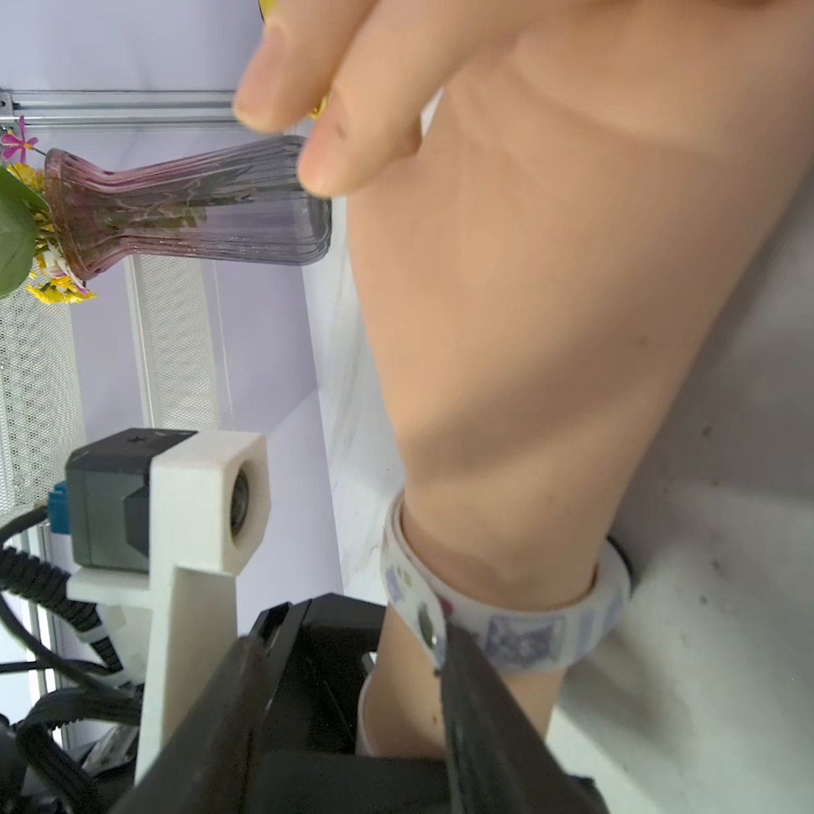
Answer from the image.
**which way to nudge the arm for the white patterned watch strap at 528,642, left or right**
Horizontally, the white patterned watch strap at 528,642 is offset from the gripper to the right.

